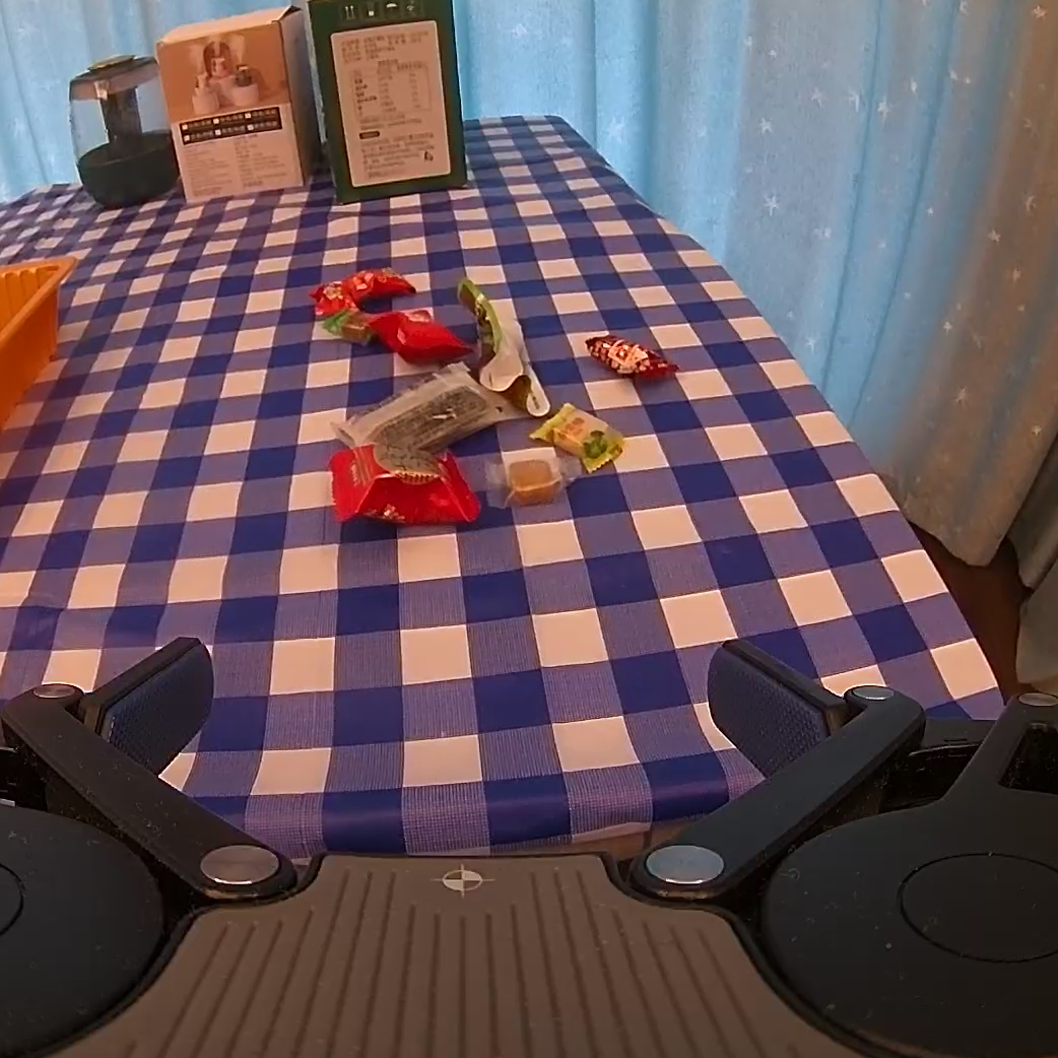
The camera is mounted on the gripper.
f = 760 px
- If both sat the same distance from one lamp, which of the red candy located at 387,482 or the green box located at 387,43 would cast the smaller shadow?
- the red candy
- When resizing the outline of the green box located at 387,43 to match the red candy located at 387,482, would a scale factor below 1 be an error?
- no
